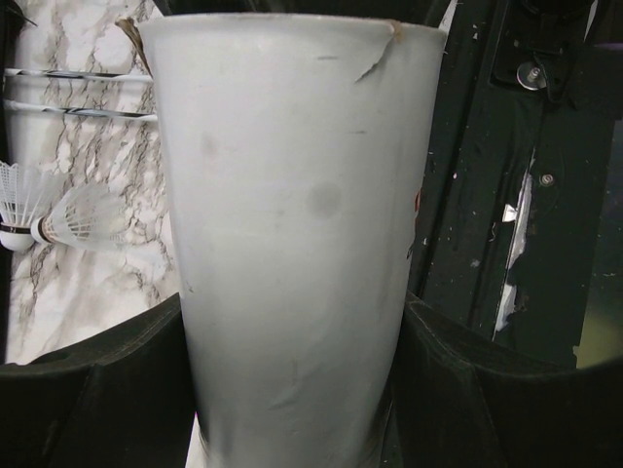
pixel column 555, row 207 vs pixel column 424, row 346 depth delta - 22.9 centimetres
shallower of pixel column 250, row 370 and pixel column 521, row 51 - pixel column 250, row 370
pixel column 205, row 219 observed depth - 7.5 centimetres
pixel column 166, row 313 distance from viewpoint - 10.5 centimetres
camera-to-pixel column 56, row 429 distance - 5.8 centimetres
